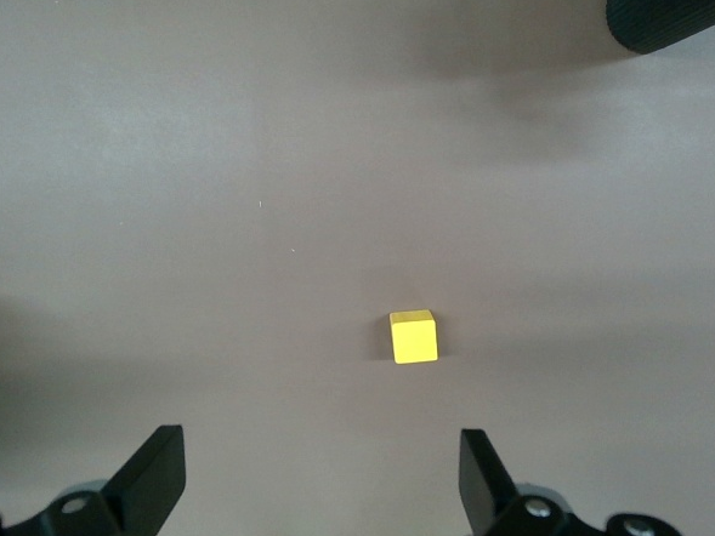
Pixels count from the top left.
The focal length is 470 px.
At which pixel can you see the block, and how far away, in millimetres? <414, 336>, 539 mm
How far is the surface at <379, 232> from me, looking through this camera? 569 mm
